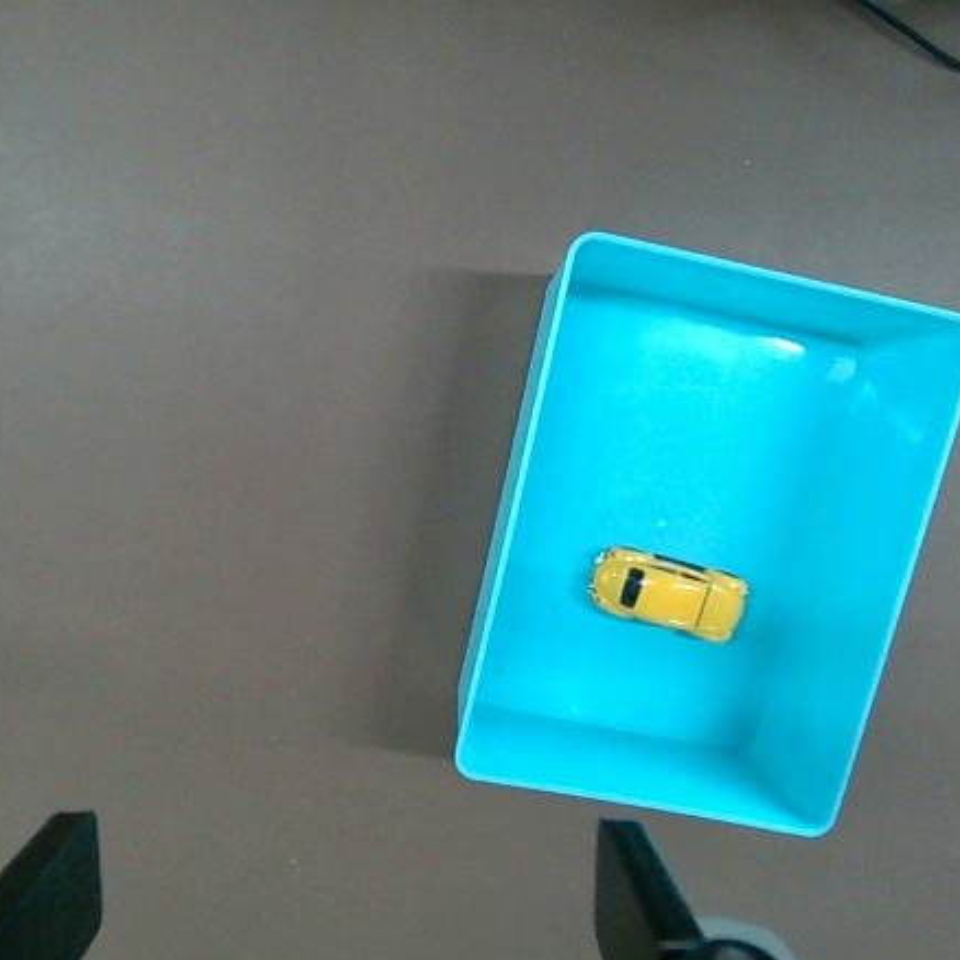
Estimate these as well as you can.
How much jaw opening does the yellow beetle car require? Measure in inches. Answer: Somewhere near 1.7 in.
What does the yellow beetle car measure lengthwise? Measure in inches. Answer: I make the yellow beetle car about 3.9 in.
